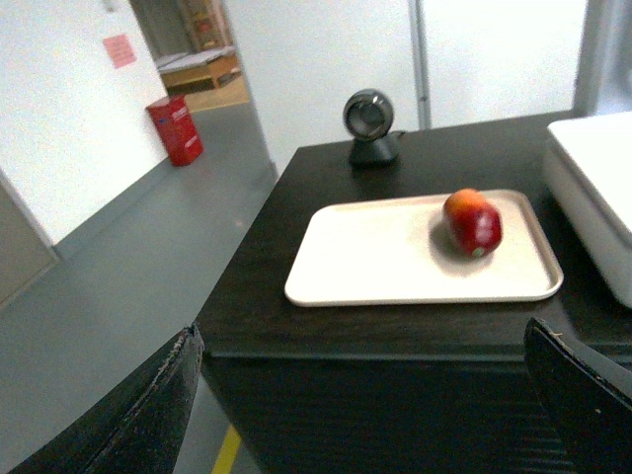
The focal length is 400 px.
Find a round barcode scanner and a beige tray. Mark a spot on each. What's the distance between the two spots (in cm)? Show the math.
Round barcode scanner: at (367, 116), depth ~ 71.4 cm
Beige tray: at (376, 252), depth ~ 52.6 cm
Offset across the image ~ 24.3 cm
Depth offset = 71.4 - 52.6 = 18.8 cm
Total distance = sqrt(offset across the image**2 + depth offset**2) = sqrt(24.3**2 + 18.8**2) = 30.7 cm
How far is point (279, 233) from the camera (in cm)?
62.6
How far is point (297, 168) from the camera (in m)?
0.82
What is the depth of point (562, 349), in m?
0.09
